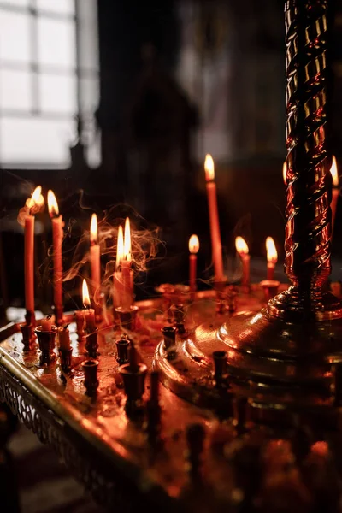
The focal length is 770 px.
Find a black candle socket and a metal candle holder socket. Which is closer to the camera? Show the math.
Black candle socket: at (133, 382), depth ≈ 61.0 cm
Metal candle holder socket: at (46, 344), depth ≈ 71.1 cm
Depths: 61.0 < 71.1
Answer: black candle socket
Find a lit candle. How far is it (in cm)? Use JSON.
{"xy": [29, 252], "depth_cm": 78.0}
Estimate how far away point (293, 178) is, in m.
0.687
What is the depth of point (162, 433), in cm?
58.8
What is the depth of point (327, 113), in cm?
67.9
